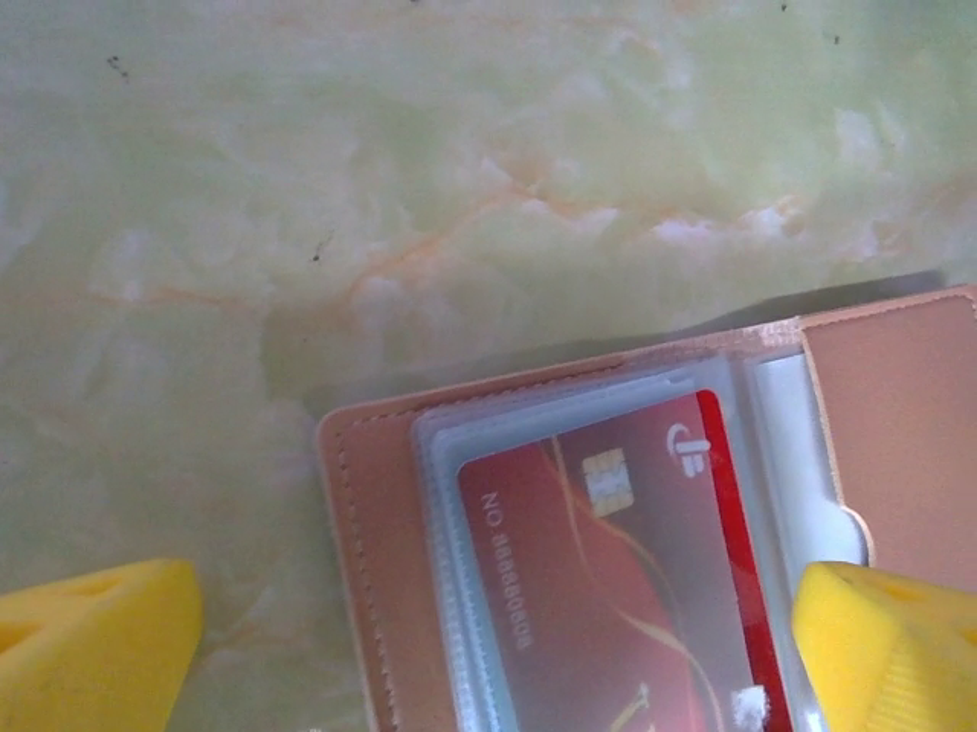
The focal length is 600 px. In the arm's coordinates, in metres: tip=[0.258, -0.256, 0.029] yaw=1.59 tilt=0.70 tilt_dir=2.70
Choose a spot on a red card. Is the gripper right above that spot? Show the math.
Red card: pixel (608, 525)
Spot straight below the gripper: (485, 547)
Error right in the picture ≈ 0.023 m
Error up in the picture ≈ 0.003 m
Picture right, in the arm's axes = (cos(yaw), sin(yaw)) = (cos(1.59), sin(1.59)) = (-0.019, 1.000)
Picture up, in the arm's axes = (-sin(yaw), cos(yaw)) = (-1.000, -0.019)
Move = error right × picture right + error up × picture up = 0.023 × (-0.019, 1.000) + 0.003 × (-1.000, -0.019) = (-0.003, 0.023) m
Target = tip + move = (0.258, -0.256) + (-0.003, 0.023) = (0.255, -0.233) m
Length of the move = √((-0.003)² + 0.023²) = 0.023 m
Lined up (within 0.02 m)? 0.023 ≥ 0.02, so no
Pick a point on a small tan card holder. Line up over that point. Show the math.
Small tan card holder: pixel (893, 362)
Spot straight below the gripper: (485, 547)
Error right in the picture ≈ 0.100 m
Error up in the picture ≈ 0.036 m
Picture right, in the arm's axes = (cos(yaw), sin(yaw)) = (cos(1.59), sin(1.59)) = (-0.019, 1.000)
Picture up, in the arm's axes = (-sin(yaw), cos(yaw)) = (-1.000, -0.019)
Move = error right × picture right + error up × picture up = 0.100 × (-0.019, 1.000) + 0.036 × (-1.000, -0.019) = (-0.038, 0.099) m
Target = tip + move = (0.258, -0.256) + (-0.038, 0.099) = (0.220, -0.157) m
Length of the move = √((-0.038)² + 0.099²) = 0.106 m
Lined up before moving (within 0.02 m)? 0.106 ≥ 0.02, so no
